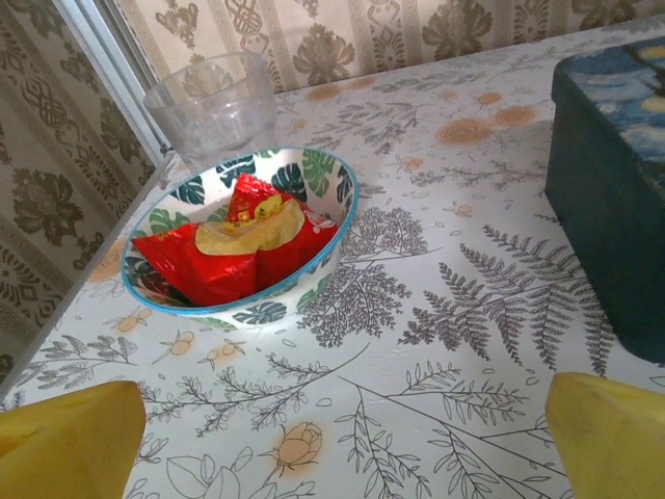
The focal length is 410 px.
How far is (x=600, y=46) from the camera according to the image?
360 mm

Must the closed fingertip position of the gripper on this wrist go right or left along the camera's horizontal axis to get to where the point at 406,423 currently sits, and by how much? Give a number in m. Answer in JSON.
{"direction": "right", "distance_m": 0.027}

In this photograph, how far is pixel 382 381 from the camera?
0.179m

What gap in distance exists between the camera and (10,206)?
0.325m

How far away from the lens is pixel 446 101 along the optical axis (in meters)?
0.354

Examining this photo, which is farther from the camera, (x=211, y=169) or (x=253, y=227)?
(x=211, y=169)

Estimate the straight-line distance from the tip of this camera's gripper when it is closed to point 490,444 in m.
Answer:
0.089

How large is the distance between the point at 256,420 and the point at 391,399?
0.061m

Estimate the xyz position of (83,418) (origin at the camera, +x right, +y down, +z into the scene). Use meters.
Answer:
(-0.047, 0.032, 0.075)

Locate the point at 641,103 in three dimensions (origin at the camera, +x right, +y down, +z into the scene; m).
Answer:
(0.118, -0.057, 0.155)

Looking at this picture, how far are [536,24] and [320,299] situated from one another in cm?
37.4

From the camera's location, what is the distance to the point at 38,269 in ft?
1.121

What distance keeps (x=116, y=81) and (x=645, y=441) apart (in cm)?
52.1

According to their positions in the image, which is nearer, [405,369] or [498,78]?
[405,369]

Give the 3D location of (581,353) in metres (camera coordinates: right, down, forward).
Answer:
(0.102, 0.043, 0.166)

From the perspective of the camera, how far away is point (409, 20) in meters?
0.409

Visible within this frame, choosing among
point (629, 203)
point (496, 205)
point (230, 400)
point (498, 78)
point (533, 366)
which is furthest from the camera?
point (498, 78)

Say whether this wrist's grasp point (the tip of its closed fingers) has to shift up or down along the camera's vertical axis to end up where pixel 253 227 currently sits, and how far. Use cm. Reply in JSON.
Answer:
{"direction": "up", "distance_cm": 4.6}

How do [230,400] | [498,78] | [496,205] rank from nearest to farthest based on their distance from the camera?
[230,400] < [496,205] < [498,78]

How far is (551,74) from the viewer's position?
34.4 cm

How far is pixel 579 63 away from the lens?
0.189 metres

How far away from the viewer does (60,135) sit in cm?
37.9

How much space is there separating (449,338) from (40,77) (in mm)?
417

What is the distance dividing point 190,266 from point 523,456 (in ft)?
0.526

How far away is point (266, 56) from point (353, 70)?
9.8cm

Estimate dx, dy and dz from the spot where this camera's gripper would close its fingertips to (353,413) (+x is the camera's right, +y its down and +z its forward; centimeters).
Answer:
(0.6, 3.5, 7.8)

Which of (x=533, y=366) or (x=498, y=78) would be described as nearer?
(x=533, y=366)
